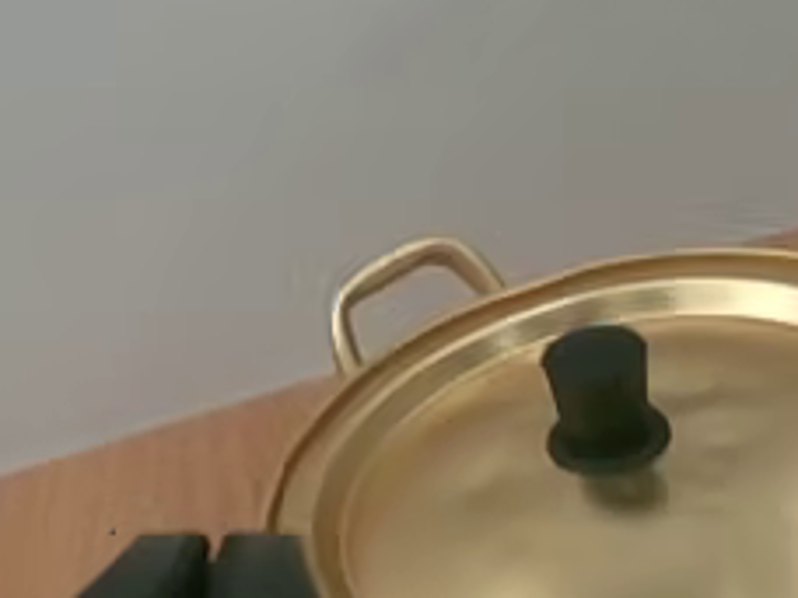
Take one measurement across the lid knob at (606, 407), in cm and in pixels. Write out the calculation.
True span ≈ 3.2 cm
Opposite edges: (603, 326), (610, 472)
Span in pixels = √((610 - 603)² + (472 - 326)²) = 146 px
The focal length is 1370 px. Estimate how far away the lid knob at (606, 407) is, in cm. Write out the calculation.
Distance from the camera = focal length · true span / span in pixels = 1370 · 3.2 / 146 = 30.0 cm
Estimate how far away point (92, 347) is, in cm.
51.0
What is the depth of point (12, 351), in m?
0.507
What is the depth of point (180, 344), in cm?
51.4
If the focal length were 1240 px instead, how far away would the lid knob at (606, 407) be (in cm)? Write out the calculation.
Distance from the camera = focal length · true span / span in pixels = 1240 · 3.2 / 146 = 27.2 cm
